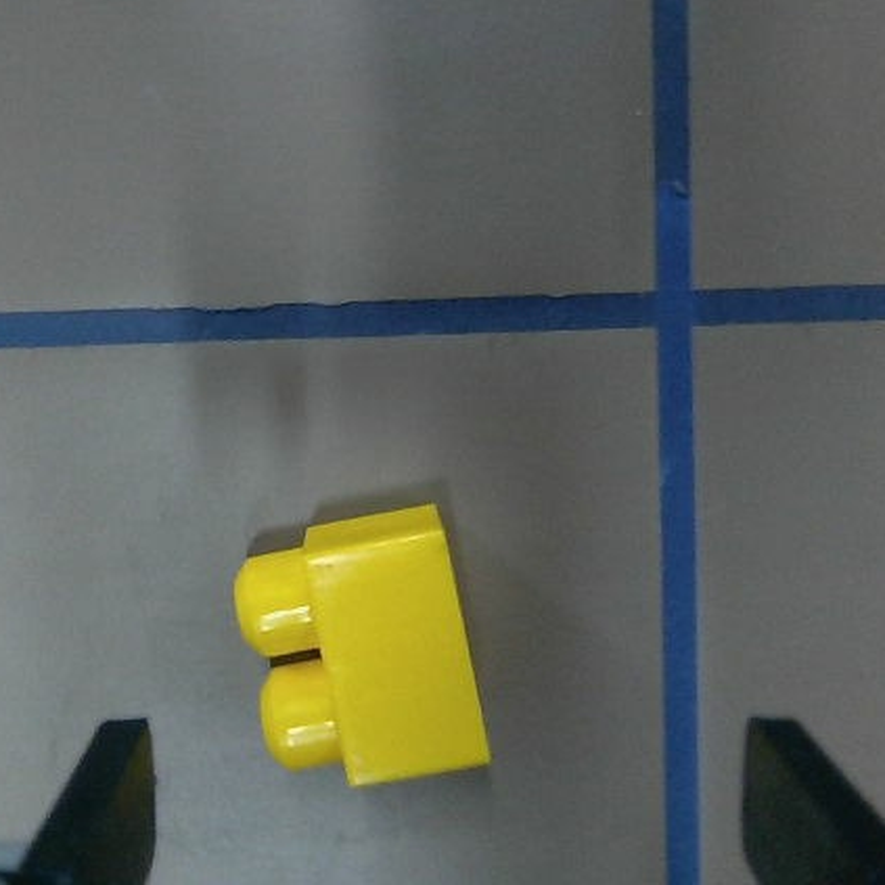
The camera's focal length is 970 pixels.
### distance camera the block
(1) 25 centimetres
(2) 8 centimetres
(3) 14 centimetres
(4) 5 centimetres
1

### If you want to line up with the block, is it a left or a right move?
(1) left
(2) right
1

